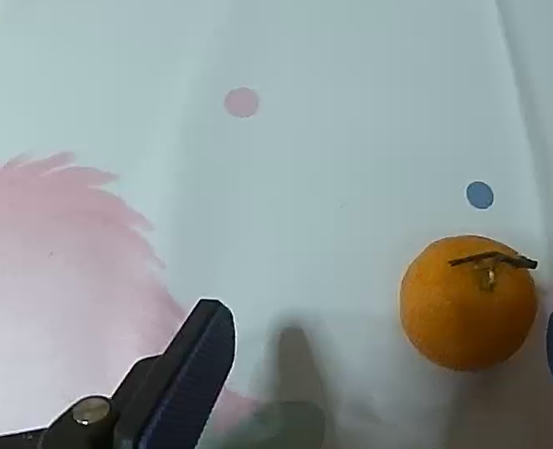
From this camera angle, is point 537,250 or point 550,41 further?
point 550,41

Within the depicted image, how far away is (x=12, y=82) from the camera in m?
0.179

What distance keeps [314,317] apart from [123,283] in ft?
0.196

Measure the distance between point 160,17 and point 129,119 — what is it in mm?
48

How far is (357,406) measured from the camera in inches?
5.73

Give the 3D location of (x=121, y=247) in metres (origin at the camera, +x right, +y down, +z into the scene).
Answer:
(-0.050, 0.008, 0.160)

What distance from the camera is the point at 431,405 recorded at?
0.478 feet

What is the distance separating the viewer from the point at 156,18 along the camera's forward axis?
19.1 centimetres

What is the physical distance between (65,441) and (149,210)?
0.323ft

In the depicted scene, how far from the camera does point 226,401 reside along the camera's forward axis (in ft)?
0.475

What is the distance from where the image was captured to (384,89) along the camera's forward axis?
184mm

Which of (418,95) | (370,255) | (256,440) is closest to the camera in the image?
(256,440)

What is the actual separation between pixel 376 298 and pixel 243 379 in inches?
1.88

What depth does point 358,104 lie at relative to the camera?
0.595ft

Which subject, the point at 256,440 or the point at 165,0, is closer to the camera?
the point at 256,440

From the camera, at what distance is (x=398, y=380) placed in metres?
0.148

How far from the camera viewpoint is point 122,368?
0.147 m

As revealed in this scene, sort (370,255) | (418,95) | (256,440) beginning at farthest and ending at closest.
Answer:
(418,95) > (370,255) > (256,440)

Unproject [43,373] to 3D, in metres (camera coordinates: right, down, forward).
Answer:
(-0.074, 0.046, 0.144)

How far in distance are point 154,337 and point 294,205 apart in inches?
2.41

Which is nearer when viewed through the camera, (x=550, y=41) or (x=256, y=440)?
(x=256, y=440)

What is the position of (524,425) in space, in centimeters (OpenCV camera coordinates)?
(7.6, 6.7, 14.3)

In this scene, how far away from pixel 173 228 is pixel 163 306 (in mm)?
25
